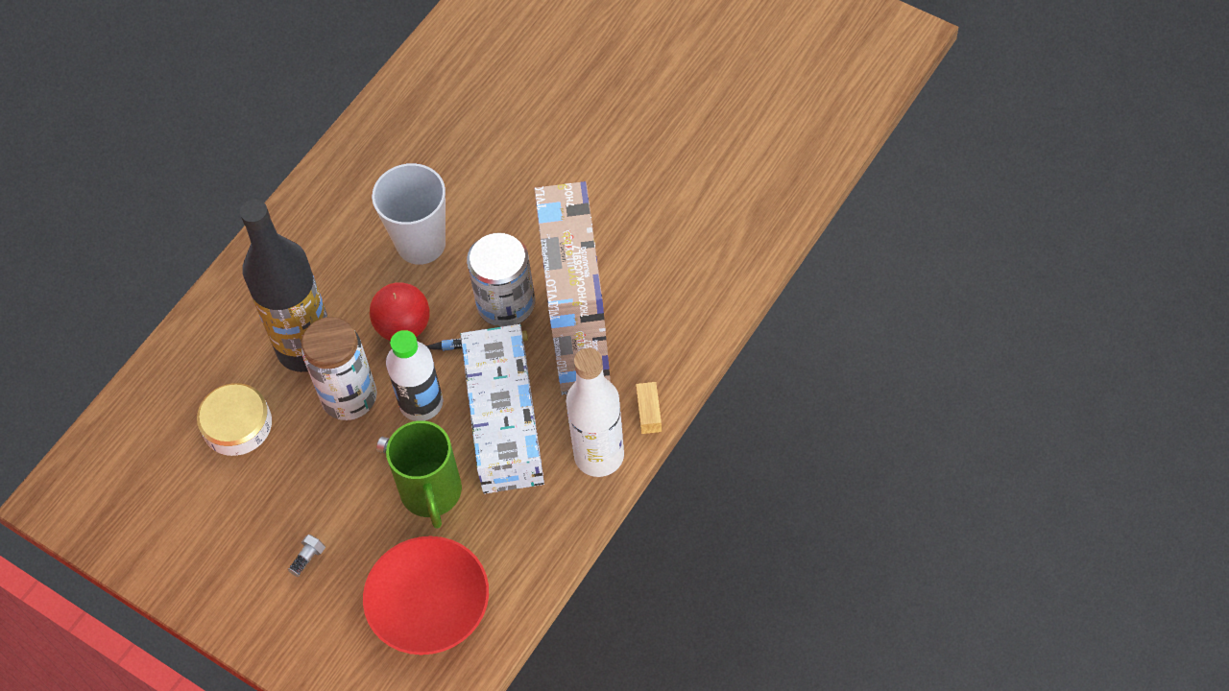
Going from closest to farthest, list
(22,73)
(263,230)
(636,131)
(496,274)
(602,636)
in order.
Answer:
(263,230)
(496,274)
(636,131)
(602,636)
(22,73)

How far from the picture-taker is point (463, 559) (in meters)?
2.092

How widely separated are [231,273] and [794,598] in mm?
1173

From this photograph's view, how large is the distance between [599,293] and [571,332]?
2.97 inches

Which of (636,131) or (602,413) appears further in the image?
(636,131)

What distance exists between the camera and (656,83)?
244.7cm

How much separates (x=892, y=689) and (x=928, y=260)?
82.5cm

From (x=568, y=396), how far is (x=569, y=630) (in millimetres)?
1056

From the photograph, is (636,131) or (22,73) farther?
(22,73)

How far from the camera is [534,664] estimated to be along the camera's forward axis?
2993 millimetres

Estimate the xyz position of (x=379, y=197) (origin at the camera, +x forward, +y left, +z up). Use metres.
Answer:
(2.260, 0.291, 0.184)

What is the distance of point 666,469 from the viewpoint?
315.8 centimetres

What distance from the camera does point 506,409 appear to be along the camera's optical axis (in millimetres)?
2135

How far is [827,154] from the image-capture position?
2379 mm

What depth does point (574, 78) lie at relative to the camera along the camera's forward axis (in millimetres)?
2458

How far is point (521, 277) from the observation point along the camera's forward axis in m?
2.191

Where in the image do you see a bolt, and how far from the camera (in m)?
(306, 554), 2.109 m

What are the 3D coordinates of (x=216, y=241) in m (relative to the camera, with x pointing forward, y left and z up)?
(3.434, 0.749, 0.196)

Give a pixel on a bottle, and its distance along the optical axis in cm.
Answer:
(414, 377), 212.0 cm
